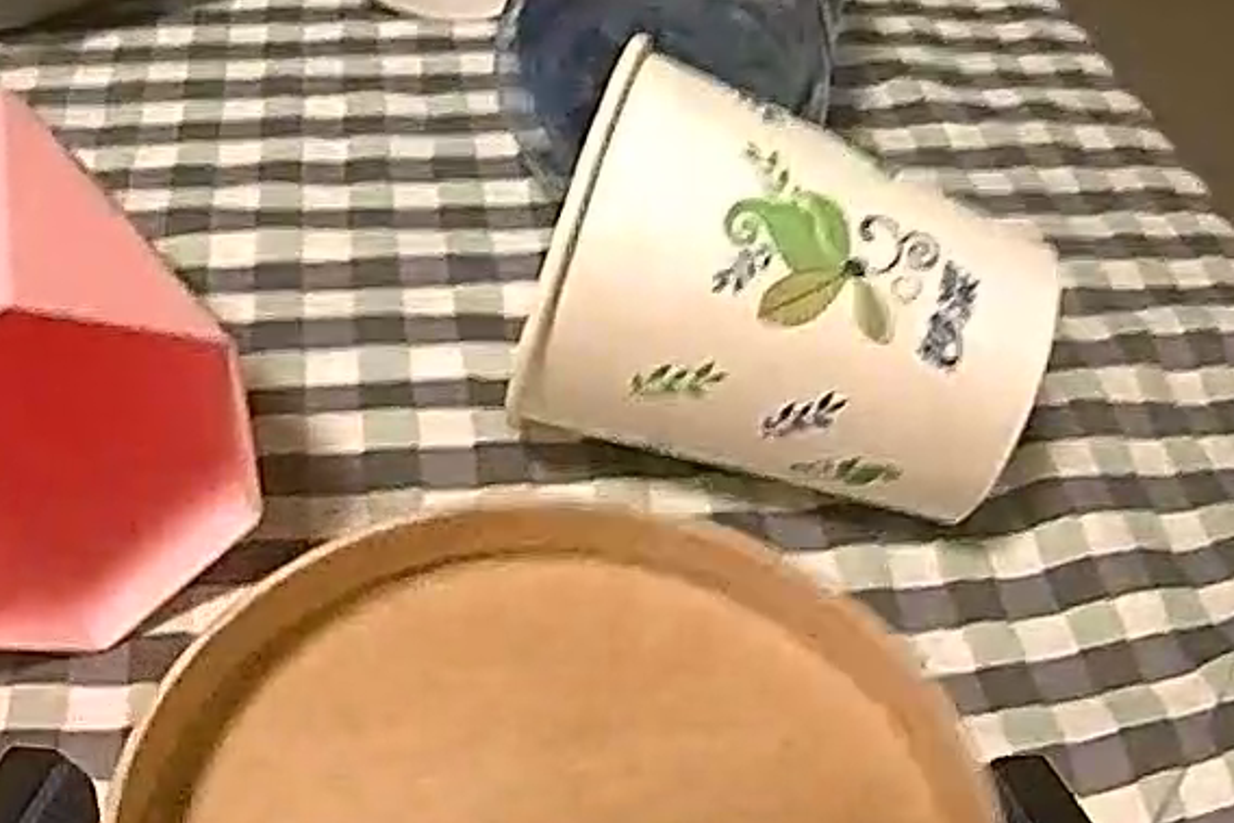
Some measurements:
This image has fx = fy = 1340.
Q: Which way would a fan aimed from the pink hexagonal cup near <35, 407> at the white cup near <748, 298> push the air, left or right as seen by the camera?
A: Right
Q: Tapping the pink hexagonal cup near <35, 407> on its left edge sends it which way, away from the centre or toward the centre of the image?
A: Toward the centre
